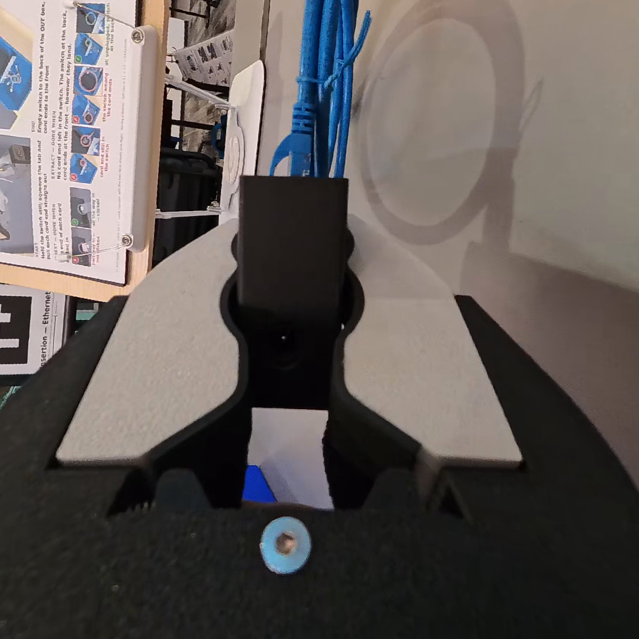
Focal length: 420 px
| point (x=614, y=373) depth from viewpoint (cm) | 13.2 |
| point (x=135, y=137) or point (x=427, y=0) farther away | point (x=135, y=137) |
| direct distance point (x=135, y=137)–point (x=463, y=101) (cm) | 31.1 |
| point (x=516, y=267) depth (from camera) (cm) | 15.8 |
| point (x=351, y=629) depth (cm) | 4.8 |
